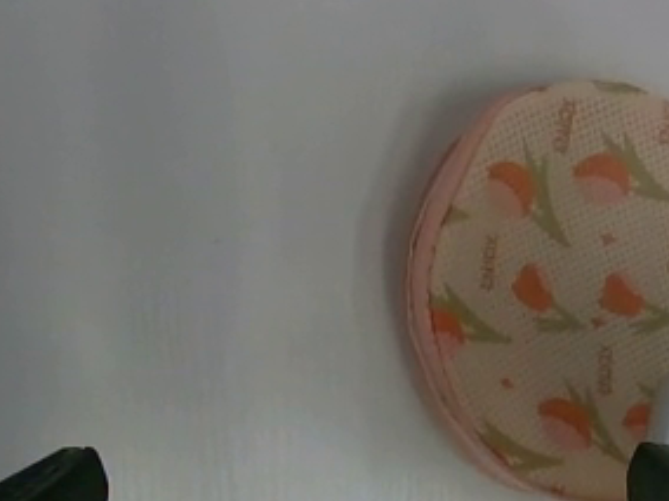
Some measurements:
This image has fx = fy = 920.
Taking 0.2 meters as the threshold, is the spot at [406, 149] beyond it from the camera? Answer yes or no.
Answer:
yes
